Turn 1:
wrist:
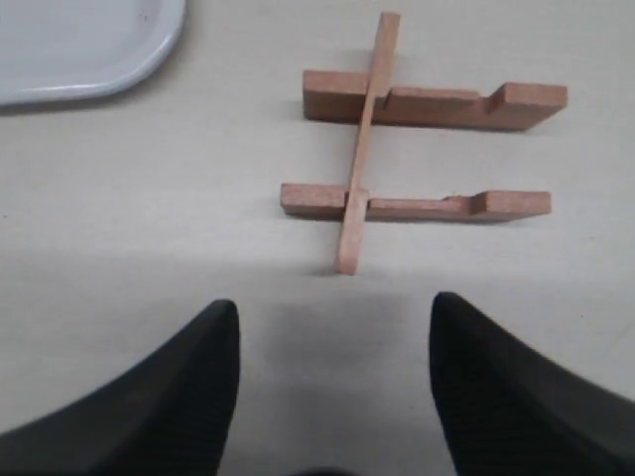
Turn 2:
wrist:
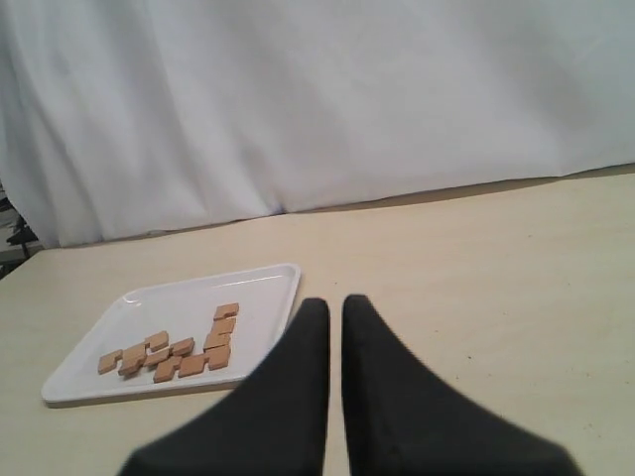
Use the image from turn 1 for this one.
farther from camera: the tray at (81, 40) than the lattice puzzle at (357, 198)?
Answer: Yes
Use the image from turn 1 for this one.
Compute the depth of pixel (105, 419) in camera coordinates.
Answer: Around 66 millimeters
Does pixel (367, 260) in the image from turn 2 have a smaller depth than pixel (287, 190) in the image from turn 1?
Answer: No
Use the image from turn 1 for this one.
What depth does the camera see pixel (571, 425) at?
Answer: Around 62 millimeters
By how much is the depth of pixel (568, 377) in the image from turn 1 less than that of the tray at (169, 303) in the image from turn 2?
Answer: 552 millimeters
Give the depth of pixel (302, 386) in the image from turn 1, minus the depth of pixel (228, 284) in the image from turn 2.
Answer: -480 millimeters
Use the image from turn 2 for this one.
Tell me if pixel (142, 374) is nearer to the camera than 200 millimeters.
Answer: No
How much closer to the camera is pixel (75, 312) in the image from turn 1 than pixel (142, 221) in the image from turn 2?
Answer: 707 millimeters
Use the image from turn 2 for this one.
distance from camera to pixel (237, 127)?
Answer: Around 745 millimeters
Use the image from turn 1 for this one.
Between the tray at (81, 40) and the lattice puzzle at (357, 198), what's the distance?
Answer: Around 108 millimeters
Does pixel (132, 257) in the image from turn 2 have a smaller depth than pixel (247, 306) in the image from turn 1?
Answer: No
